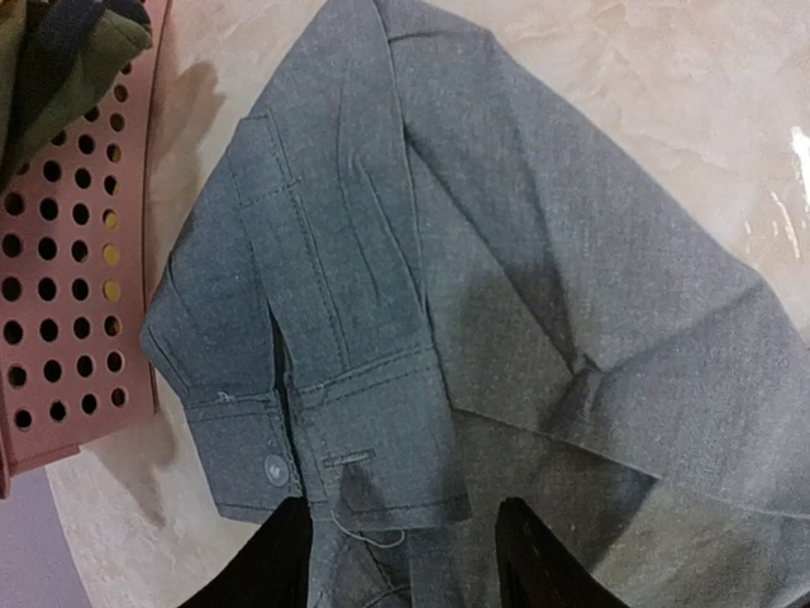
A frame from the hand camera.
<question>Tell me the sideways offset of the button at x=276, y=469 relative to the end effector.
Options: left 4.4 centimeters | right 4.4 centimeters</question>
<answer>left 4.4 centimeters</answer>
<question>After a 13 centimeters push forward along its pointing axis, is the end effector still shy of the grey cloth at x=414, y=243?
Options: Yes | No</question>
<answer>No</answer>
<question>What lateral correction lines the TCP up with the grey cloth at x=414, y=243?</question>
<answer>Right 0.3 centimeters</answer>
<question>fingertips to the button at x=276, y=469, forward component along the tool axis only?
Options: 2.1 centimeters | 3.7 centimeters</question>
<answer>3.7 centimeters</answer>
